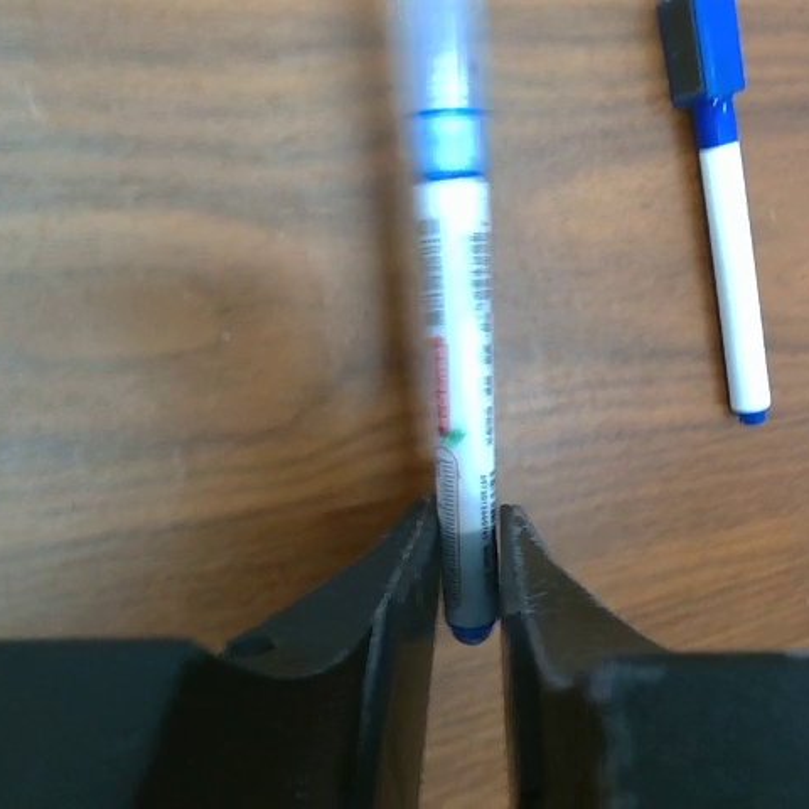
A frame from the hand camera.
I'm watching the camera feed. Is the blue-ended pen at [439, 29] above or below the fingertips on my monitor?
above
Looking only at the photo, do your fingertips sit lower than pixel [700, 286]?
yes
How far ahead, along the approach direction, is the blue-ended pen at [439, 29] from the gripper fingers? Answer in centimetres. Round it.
3 centimetres
